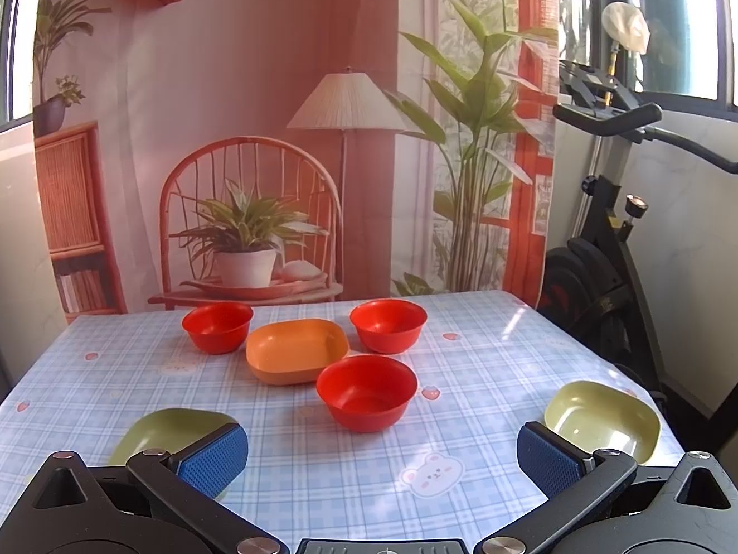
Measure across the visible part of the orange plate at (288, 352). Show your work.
True size ≈ 14.8 cm
Edges: (247, 359), (348, 344)
Size in the image = √((348 − 247)² + (359 − 344)²) = 102 px
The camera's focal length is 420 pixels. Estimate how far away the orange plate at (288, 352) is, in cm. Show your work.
Distance = focal length × true size ÷ size in the image = 420 × 14.8 ÷ 102 = 60.9 cm
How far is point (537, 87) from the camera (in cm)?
78.8
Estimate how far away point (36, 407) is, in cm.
45.4
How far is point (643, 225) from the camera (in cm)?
105.8
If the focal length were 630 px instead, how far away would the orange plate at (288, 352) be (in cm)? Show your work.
Distance = focal length × true size ÷ size in the image = 630 × 14.8 ÷ 102 = 91.4 cm
